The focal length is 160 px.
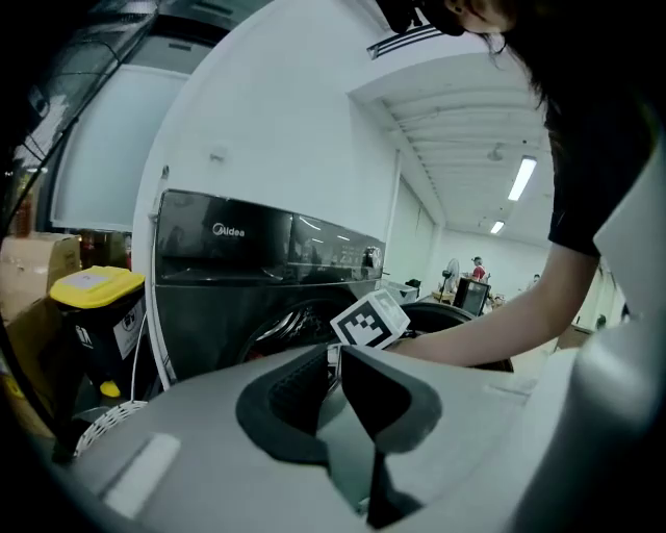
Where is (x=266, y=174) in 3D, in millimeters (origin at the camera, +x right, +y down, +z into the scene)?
(-417, -585, 843)

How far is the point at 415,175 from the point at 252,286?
315.2 centimetres

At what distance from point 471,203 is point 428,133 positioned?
96.19 inches

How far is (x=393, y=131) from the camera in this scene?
149.0cm

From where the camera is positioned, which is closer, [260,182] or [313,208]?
[260,182]

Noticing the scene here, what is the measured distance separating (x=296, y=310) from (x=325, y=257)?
0.414 feet

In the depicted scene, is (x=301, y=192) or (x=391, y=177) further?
(x=391, y=177)

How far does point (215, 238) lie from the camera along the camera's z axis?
0.190 meters

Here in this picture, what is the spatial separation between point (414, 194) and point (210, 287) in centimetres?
356.1

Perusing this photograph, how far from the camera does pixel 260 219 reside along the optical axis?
0.225 meters

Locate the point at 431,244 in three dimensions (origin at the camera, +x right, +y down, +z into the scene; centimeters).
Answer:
(307.2, -77.4, 447.0)

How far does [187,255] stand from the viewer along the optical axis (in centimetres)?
16.9

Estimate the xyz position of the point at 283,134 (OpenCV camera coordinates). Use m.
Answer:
(-0.335, -0.888, 0.826)

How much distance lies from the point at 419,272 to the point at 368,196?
11.131 feet

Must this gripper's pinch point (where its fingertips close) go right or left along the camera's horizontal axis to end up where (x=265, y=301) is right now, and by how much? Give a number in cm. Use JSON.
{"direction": "left", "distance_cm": 12.7}

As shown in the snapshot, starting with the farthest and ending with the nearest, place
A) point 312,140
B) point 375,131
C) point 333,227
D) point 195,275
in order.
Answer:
1. point 375,131
2. point 312,140
3. point 333,227
4. point 195,275

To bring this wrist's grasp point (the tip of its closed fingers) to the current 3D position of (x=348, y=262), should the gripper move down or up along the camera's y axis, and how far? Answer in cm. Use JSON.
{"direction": "up", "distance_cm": 6.7}

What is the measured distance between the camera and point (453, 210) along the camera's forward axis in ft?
11.984

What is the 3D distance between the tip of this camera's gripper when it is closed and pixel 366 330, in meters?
0.081

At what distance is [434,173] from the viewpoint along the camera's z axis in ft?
7.732

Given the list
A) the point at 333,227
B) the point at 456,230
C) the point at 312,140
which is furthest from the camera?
the point at 456,230

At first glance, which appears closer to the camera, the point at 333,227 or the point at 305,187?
the point at 333,227

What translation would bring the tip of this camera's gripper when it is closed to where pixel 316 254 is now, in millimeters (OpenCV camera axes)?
(-42, -81, 199)

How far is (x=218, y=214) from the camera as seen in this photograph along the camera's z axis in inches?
7.28

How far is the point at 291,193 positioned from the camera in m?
0.992

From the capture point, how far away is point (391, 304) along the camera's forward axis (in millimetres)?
212

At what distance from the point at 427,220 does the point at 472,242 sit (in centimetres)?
191.1
